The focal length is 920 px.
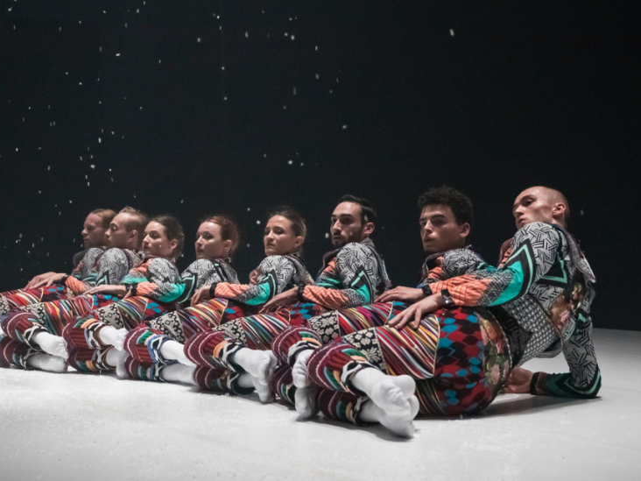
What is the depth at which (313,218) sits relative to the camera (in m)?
8.73

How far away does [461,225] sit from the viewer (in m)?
4.05

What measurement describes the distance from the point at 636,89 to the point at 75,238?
5.42 metres

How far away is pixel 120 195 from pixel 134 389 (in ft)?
15.1

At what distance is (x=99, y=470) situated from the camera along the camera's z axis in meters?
2.95

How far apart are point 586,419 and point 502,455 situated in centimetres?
84

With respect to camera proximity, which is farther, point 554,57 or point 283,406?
point 554,57

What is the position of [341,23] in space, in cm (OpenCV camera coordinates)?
(19, -206, 868)

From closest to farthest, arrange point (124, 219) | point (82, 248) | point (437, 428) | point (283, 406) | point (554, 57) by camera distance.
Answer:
1. point (437, 428)
2. point (283, 406)
3. point (124, 219)
4. point (554, 57)
5. point (82, 248)

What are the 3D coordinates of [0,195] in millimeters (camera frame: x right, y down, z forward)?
(-3132, -437, 8831)

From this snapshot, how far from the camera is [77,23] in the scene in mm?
9042

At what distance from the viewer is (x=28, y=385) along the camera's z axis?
194 inches

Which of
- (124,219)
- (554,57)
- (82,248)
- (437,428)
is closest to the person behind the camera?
(437,428)

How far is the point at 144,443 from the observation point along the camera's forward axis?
335 cm

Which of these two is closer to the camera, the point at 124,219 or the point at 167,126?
the point at 124,219

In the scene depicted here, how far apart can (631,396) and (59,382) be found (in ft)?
9.89

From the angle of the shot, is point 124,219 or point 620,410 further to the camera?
point 124,219

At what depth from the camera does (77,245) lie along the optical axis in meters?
9.20

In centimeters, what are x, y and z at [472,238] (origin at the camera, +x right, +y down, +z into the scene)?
(137, -2, 836)

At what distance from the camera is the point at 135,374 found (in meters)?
5.22

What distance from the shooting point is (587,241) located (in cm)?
783

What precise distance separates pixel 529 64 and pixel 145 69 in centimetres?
370

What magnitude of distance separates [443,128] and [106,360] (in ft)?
13.7
